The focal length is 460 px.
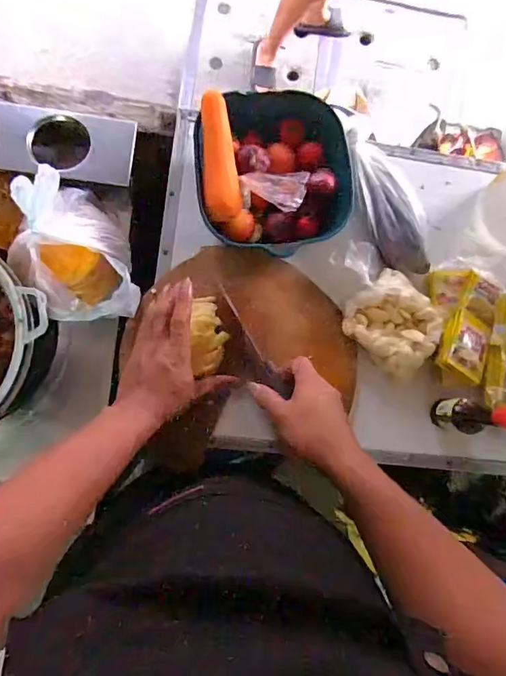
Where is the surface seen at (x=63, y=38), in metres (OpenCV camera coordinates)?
(-0.821, -1.292, 2.016)

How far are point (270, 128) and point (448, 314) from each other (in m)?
0.368

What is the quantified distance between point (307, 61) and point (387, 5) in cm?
43.0

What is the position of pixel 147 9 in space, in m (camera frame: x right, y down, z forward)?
(-0.460, -1.427, 2.031)

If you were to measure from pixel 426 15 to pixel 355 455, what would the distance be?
88.87 inches

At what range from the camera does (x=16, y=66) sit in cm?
195.5

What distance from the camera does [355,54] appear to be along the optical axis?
2.202 metres

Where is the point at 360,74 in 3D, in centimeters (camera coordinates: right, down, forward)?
(51.8, -126.8, 224.7)

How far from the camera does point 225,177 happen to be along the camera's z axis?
23.45 inches

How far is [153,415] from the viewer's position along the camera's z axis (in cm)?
53.8

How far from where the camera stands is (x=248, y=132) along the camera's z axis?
650mm

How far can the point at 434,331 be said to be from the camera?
2.164 feet

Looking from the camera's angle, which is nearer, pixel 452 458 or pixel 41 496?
pixel 41 496

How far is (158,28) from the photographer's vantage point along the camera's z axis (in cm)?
204.3

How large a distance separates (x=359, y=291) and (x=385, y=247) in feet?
0.272

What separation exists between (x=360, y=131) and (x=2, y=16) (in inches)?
78.95

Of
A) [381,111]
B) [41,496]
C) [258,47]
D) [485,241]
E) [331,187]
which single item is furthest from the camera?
[381,111]

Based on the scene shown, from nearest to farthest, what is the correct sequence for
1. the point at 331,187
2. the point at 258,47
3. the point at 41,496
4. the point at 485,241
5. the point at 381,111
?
the point at 41,496 → the point at 331,187 → the point at 485,241 → the point at 258,47 → the point at 381,111

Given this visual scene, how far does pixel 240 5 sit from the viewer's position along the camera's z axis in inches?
79.20

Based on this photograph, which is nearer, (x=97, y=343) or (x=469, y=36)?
(x=97, y=343)

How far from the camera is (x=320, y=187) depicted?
0.616m

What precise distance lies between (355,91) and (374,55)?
2.053ft

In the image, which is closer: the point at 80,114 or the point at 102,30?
the point at 80,114
